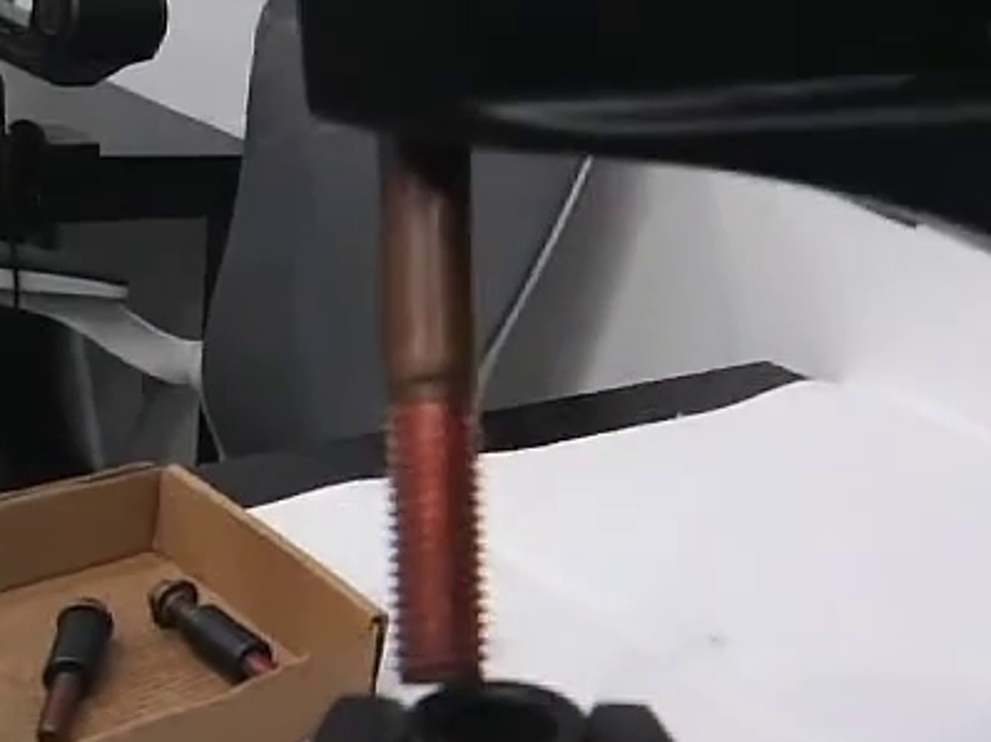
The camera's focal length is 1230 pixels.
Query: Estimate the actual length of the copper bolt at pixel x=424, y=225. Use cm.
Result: Estimated 4.9 centimetres.
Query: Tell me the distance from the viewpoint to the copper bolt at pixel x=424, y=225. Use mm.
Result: Its depth is about 110 millimetres.
